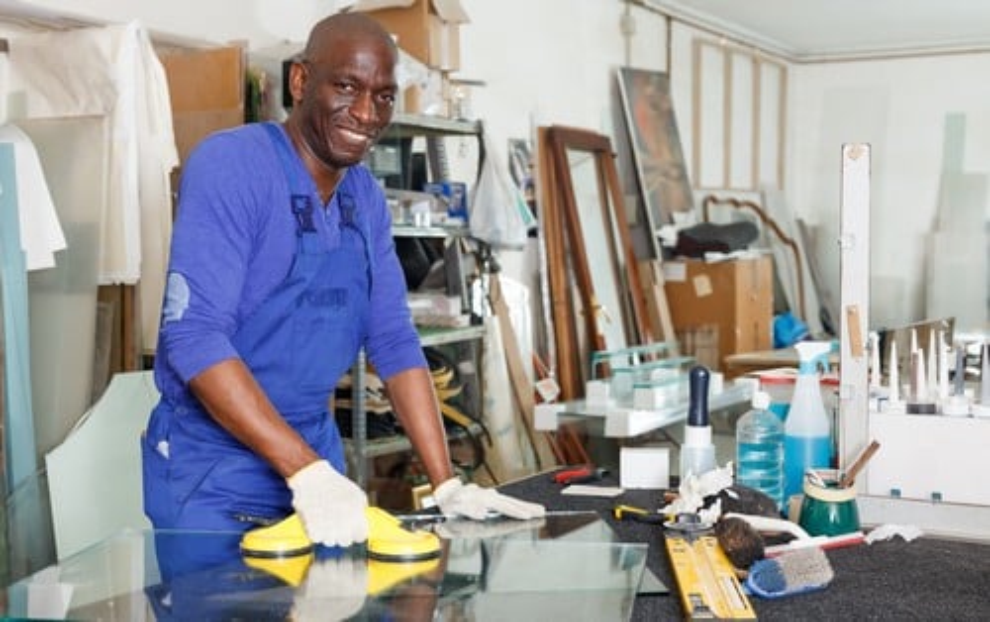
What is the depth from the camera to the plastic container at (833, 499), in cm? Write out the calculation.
Edges: (826, 472), (827, 536)
Physical size parallel to the image plane ≈ 10.3 cm
Size in pixels = √((827 − 826)² + (536 − 472)²) = 64 px
Focal length ≈ 1200 px
Distance = focal length × physical size / size in pixels = 1200 × 10.3 / 64 = 193.1 cm
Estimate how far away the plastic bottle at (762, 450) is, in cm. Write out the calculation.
Edges: (758, 390), (781, 510)
Physical size parallel to the image plane ≈ 22.8 cm
Size in pixels = √((781 − 758)² + (510 − 390)²) = 122 px
Distance = focal length × physical size / size in pixels = 1200 × 22.8 / 122 = 224.3 cm
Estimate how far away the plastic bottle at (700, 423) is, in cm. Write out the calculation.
Edges: (698, 365), (698, 476)
Physical size parallel to the image plane ≈ 18.9 cm
Size in pixels = 476 − 365 = 111 px
Distance = focal length × physical size / size in pixels = 1200 × 18.9 / 111 = 204.3 cm
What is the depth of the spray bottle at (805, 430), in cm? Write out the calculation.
Edges: (800, 342), (800, 493)
Physical size parallel to the image plane ≈ 27.4 cm
Size in pixels = 493 − 342 = 151 px
Distance = focal length × physical size / size in pixels = 1200 × 27.4 / 151 = 217.7 cm
